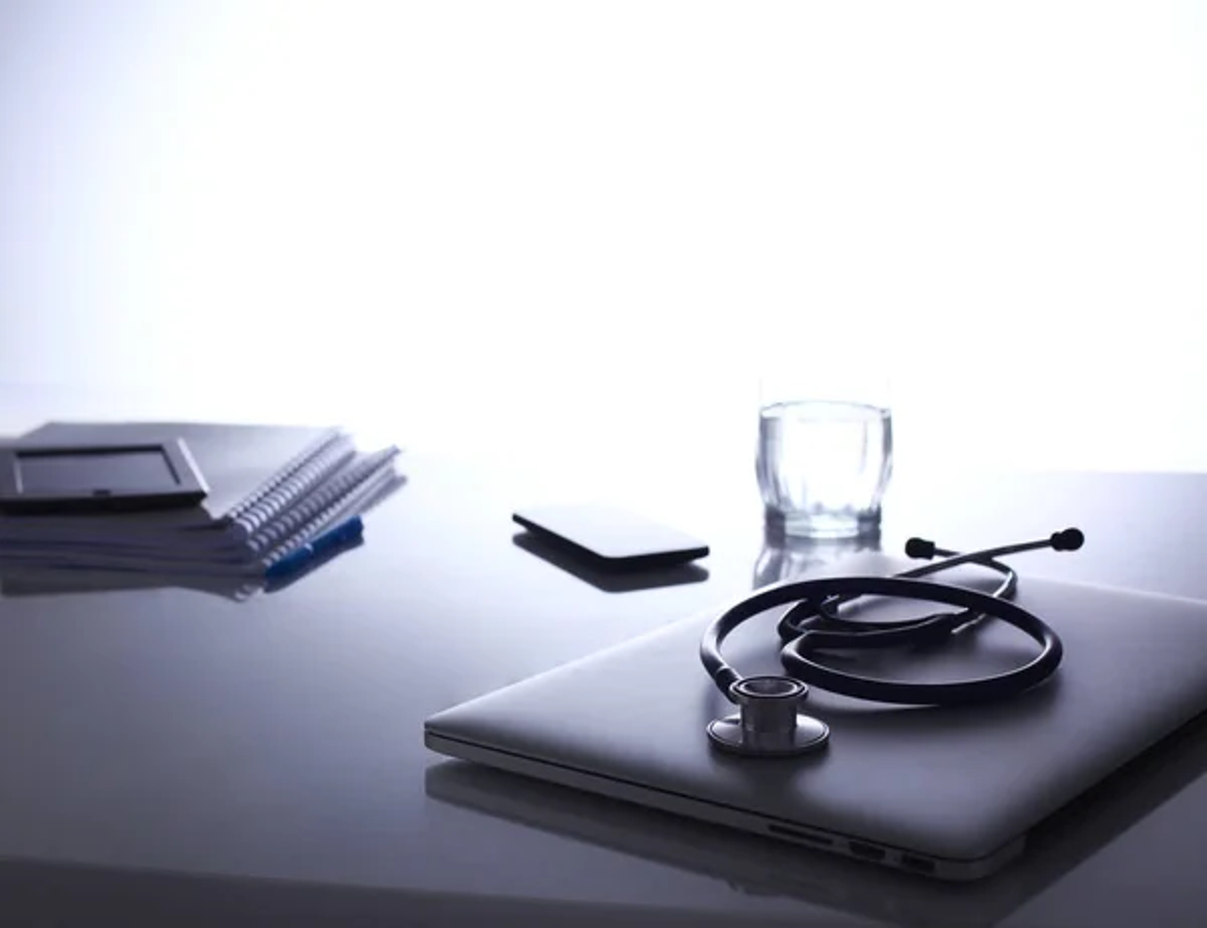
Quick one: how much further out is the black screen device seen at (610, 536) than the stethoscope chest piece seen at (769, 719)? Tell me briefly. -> Something like 38.9 centimeters.
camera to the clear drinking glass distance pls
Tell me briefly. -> Estimated at 141.8 centimeters.
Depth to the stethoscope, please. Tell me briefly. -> 113.1 centimeters.
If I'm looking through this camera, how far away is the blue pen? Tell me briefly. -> 140.1 centimeters, roughly.
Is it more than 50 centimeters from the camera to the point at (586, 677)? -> yes
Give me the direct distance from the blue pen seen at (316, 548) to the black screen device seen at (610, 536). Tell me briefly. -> approx 15.6 centimeters
